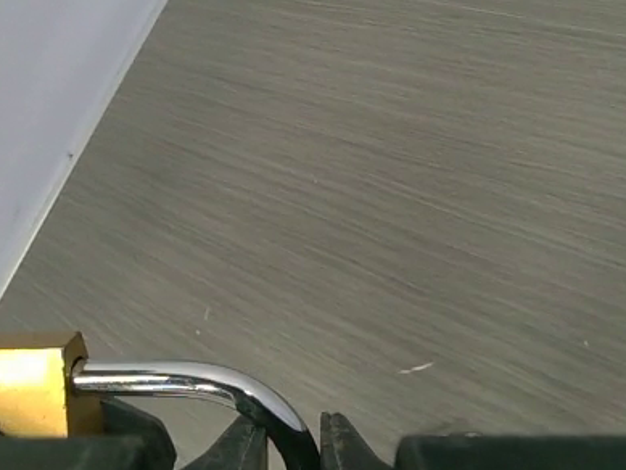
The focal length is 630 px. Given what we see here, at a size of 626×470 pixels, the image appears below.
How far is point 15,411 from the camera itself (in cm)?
13.9

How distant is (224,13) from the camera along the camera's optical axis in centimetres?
52.5

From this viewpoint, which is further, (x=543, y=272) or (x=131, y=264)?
(x=131, y=264)

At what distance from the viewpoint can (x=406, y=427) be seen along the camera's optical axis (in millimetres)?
445

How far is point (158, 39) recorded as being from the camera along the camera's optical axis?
55.4 cm

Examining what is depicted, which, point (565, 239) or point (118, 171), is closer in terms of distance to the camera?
point (565, 239)

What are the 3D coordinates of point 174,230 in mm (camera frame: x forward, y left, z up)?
(531, 117, 4)

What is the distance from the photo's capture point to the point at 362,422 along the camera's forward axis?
1.501 ft

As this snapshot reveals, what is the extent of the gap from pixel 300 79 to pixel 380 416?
258 mm

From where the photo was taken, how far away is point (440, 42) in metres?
0.445

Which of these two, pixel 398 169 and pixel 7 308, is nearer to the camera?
pixel 398 169

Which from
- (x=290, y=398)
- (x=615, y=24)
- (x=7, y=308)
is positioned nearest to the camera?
(x=615, y=24)

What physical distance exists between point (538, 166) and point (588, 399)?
15.0cm

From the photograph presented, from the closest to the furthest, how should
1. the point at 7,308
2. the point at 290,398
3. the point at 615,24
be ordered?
1. the point at 615,24
2. the point at 290,398
3. the point at 7,308

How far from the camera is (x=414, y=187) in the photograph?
0.449 m

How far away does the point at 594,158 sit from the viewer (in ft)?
1.317

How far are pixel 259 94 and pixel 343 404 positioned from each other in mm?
248

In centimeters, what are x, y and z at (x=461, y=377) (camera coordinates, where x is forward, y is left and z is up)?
(43.0, -9.9, -9.5)

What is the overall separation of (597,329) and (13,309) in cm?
51.2

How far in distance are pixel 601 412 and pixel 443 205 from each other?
0.162m

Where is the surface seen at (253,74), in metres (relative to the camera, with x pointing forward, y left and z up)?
(0.507, 0.049, 0.131)

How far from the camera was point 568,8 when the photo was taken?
41.0cm

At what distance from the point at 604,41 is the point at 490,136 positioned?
0.093 metres
